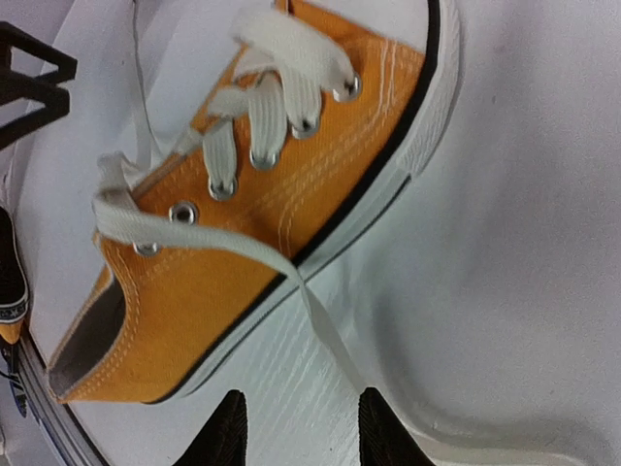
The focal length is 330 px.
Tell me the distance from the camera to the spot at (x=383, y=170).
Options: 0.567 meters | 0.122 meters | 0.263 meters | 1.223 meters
0.122 meters
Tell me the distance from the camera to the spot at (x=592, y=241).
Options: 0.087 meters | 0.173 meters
0.087 meters
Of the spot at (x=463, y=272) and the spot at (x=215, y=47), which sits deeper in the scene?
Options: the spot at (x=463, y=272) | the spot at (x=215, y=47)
the spot at (x=215, y=47)
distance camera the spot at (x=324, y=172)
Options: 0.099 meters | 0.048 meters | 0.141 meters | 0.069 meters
0.099 meters
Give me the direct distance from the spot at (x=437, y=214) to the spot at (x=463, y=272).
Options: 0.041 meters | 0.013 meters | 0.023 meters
0.023 meters
